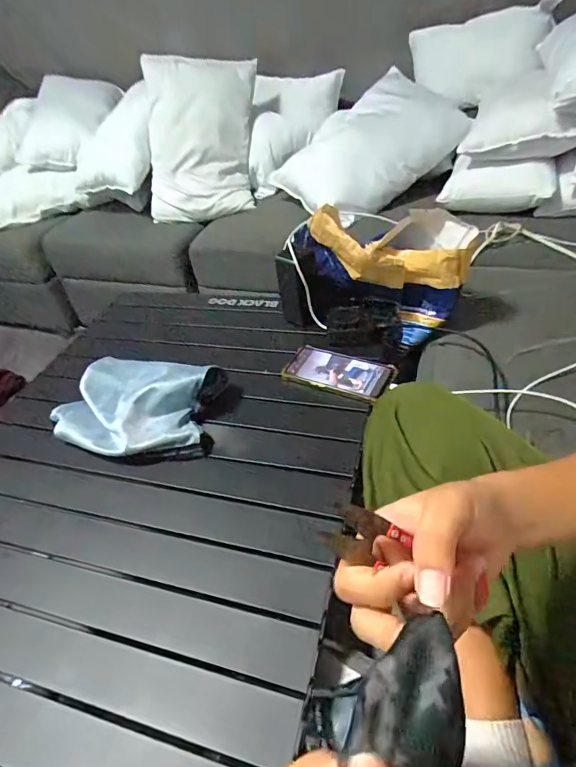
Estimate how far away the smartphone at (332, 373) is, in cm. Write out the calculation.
Edges: (291, 362), (388, 386)
Actual span parallel to the image plane ≈ 15.6 cm
Span in pixels = √((388 − 291)² + (386 − 362)²) = 100 px
Focal length ≈ 440 px
Distance from the camera = focal length × actual span ÷ span in pixels = 440 × 15.6 ÷ 100 = 68.6 cm
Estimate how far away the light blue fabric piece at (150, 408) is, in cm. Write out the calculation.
Edges: (49, 419), (206, 432)
Actual span parallel to the image plane ≈ 23.2 cm
Span in pixels = √((206 − 49)² + (432 − 419)²) = 158 px
Distance from the camera = focal length × actual span ÷ span in pixels = 440 × 23.2 ÷ 158 = 64.6 cm
